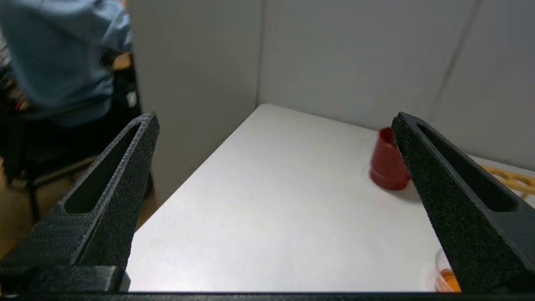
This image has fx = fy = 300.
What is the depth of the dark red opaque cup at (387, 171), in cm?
54.2
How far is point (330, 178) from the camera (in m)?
0.56
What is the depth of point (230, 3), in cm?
71.2
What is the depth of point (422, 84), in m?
0.63
